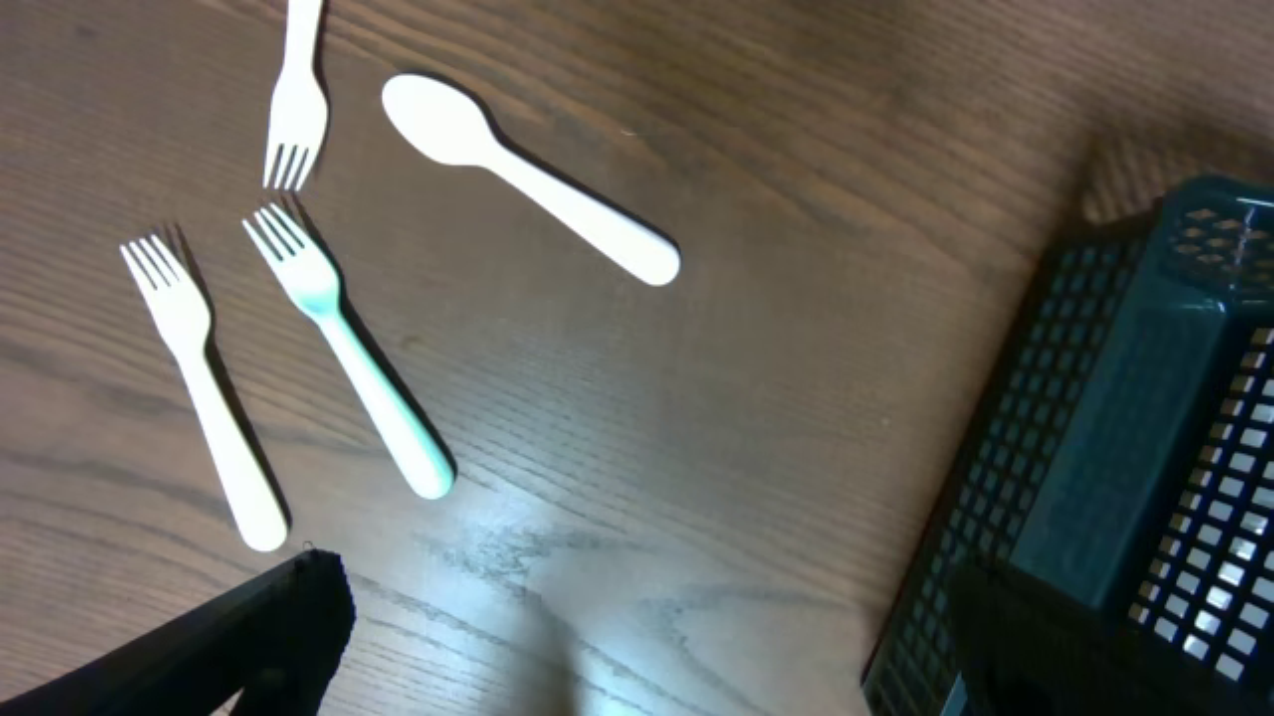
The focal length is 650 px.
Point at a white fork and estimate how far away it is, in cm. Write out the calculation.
Location: (170, 291)
Opposite edges: (148, 241), (278, 546)
Size in pixels = √((278 − 148)² + (546 − 241)²) = 332 px
Physical size ≈ 16.4 cm
Depth = focal length × physical size ÷ size in pixels = 650 × 16.4 ÷ 332 = 32.1 cm
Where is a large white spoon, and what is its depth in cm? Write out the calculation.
Location: (434, 116)
Opposite edges: (386, 82), (666, 283)
Size in pixels = √((666 − 386)² + (283 − 82)²) = 345 px
Physical size ≈ 16.4 cm
Depth = focal length × physical size ÷ size in pixels = 650 × 16.4 ÷ 345 = 30.9 cm
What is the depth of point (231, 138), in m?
0.31
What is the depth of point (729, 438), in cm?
32.9
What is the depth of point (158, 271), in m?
0.31
